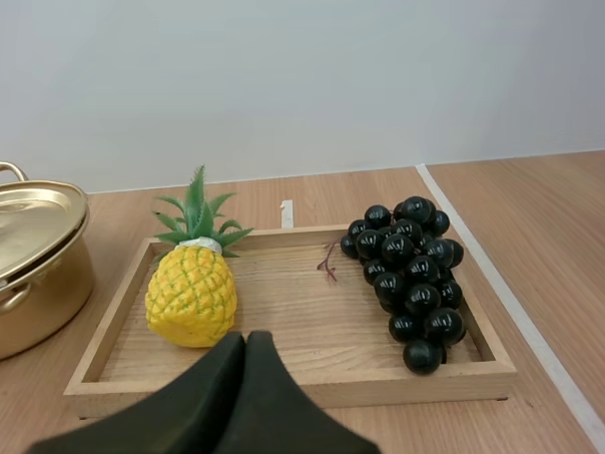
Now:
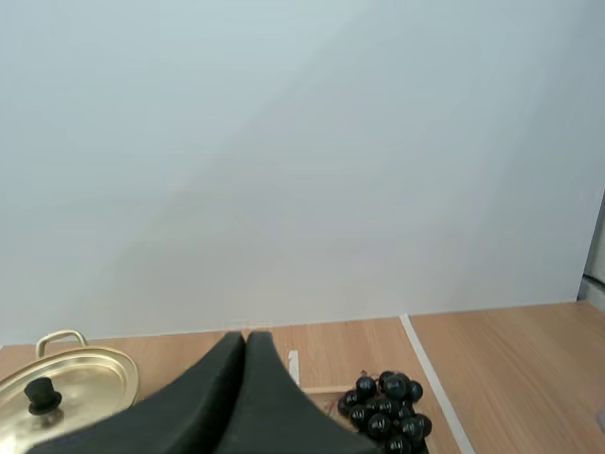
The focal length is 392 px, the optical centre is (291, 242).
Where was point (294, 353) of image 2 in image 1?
[288, 202]
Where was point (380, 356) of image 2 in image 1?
[391, 202]
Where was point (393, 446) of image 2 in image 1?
[415, 269]
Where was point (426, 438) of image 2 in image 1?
[453, 269]
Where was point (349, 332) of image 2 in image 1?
[354, 181]
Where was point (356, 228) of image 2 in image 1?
[367, 39]
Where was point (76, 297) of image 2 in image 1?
[22, 140]
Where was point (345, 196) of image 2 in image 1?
out of view
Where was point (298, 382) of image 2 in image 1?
[292, 228]
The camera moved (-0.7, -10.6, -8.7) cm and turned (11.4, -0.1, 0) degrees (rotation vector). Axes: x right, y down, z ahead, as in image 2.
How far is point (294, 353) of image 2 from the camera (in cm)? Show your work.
Same point in image 1: (288, 202)
Lens distortion: small
Without the rotation = (288, 202) rotated by (-11.4, 0.1, 0) degrees = (289, 280)
Shift in y = 280 - 353 = -73 px
Pixels from centre = 280 - 242 = 38 px
Depth = (focal length * move down - pixels from centre * move ahead) / shift = (392 * (-10.6) - 38 * (-8.7)) / (-73) = (-4155.2 - (-330.6)) / (-73) = -3824.6 / (-73) = 52.4 cm
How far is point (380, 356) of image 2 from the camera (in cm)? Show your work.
Same point in image 1: (391, 202)
Lens distortion: small
Without the rotation = (391, 202) rotated by (-11.4, 0.1, 0) degrees = (392, 280)
Shift in y = 280 - 356 = -76 px
Pixels from centre = 280 - 242 = 38 px
Depth = (focal length * move down - pixels from centre * move ahead) / shift = (392 * (-10.6) - 38 * (-8.7)) / (-76) = (-4155.2 - (-330.6)) / (-76) = -3824.6 / (-76) = 50.3 cm
